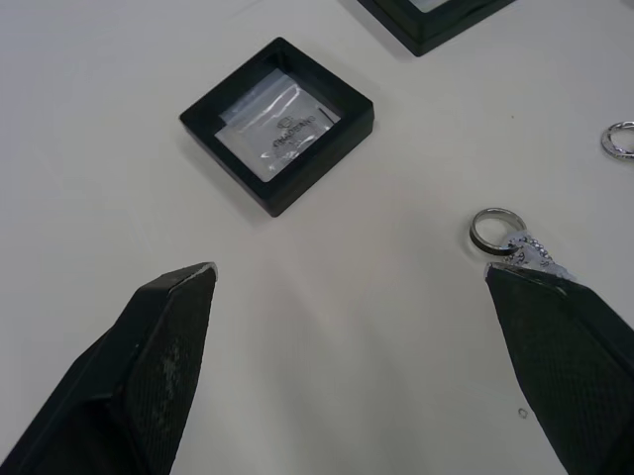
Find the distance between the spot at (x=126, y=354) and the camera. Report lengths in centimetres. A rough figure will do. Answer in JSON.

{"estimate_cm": 6}

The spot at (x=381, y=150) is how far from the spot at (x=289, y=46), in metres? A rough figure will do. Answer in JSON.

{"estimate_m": 0.07}

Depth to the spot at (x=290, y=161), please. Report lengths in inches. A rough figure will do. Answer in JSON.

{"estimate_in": 7}

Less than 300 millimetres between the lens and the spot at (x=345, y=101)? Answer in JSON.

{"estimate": true}

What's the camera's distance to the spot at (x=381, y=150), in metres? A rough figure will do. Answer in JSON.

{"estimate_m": 0.20}

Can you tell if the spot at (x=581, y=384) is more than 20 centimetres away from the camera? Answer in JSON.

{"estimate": false}

